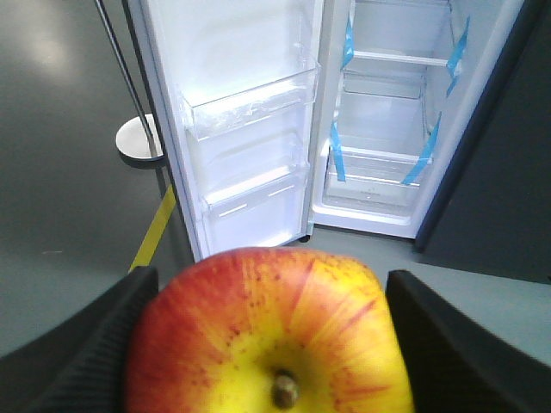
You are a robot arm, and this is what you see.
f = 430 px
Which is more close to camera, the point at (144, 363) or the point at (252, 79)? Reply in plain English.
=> The nearer one is the point at (144, 363).
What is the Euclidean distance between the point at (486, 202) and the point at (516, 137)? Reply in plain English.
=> Approximately 23.3 cm.
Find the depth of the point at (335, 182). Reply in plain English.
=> About 137.2 cm.
